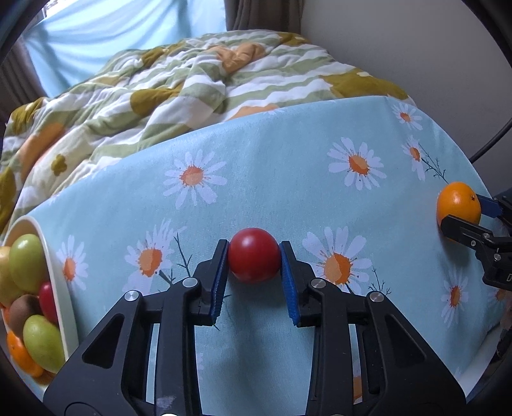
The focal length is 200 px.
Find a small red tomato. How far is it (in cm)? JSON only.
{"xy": [253, 255], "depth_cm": 10.2}
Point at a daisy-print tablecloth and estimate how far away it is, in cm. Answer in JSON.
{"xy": [288, 179], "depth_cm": 15.5}
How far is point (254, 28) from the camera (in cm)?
89.3
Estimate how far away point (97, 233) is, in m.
0.130
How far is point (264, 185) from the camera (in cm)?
15.3
